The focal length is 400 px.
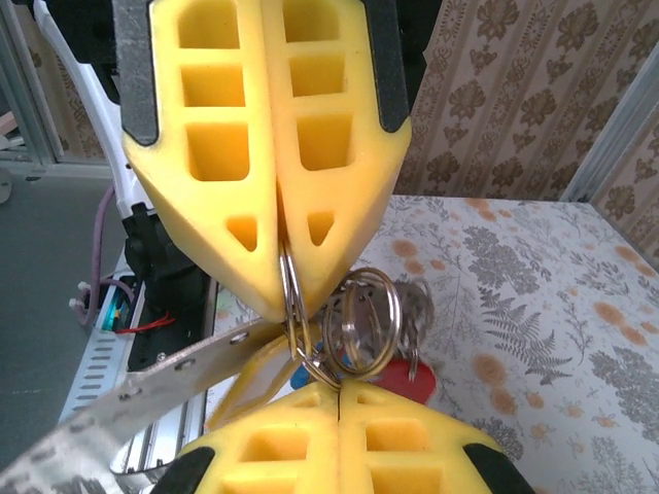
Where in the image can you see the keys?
[411,382]

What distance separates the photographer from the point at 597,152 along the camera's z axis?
0.80 meters

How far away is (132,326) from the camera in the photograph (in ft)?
1.49

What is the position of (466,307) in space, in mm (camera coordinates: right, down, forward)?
(183, 82, 546)

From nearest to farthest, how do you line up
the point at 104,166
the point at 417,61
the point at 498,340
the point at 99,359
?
the point at 417,61
the point at 99,359
the point at 498,340
the point at 104,166

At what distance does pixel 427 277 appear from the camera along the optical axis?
580mm

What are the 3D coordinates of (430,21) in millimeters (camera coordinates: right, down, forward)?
(29, -66, 117)

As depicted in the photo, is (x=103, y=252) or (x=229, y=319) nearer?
(x=229, y=319)

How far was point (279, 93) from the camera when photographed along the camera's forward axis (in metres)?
0.07

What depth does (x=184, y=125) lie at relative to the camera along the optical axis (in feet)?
0.23

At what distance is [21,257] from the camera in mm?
503

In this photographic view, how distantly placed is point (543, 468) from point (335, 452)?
17.23 inches

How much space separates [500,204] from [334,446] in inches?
30.26

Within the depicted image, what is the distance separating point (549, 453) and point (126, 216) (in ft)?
1.59

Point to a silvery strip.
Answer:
[145, 386]

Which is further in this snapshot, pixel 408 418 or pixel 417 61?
pixel 417 61

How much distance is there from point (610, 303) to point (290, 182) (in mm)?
675

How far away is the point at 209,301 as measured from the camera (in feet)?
1.61

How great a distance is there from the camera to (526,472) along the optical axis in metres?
0.39
